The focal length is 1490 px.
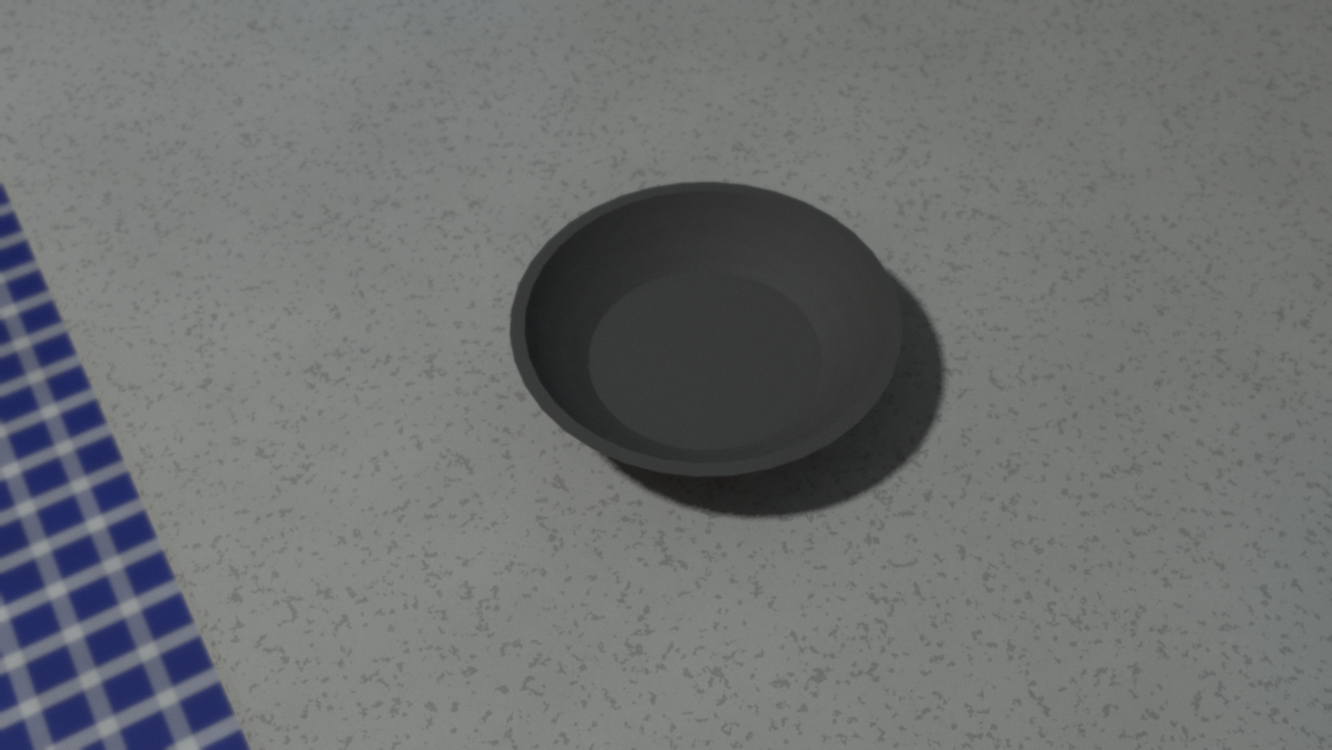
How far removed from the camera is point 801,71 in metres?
0.373

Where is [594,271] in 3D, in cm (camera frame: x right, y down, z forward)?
(-1.5, -2.2, 31.8)

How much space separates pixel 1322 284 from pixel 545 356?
17.0 centimetres

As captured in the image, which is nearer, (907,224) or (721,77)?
(907,224)

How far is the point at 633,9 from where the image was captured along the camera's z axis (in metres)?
0.390

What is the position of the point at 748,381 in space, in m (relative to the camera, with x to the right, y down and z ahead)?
(0.017, 0.001, 0.304)

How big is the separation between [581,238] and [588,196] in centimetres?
3.2

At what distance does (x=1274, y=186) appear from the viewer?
0.344m

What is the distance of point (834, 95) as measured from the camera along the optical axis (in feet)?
1.203

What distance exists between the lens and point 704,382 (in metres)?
0.304

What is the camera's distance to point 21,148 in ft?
1.178

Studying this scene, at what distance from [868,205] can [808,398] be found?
0.205ft

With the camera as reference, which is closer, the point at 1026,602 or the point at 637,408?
the point at 1026,602

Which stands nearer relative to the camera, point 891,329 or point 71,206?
point 891,329

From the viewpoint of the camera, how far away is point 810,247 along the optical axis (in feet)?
1.042

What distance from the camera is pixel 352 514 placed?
0.290 meters

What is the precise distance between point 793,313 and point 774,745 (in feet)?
0.318
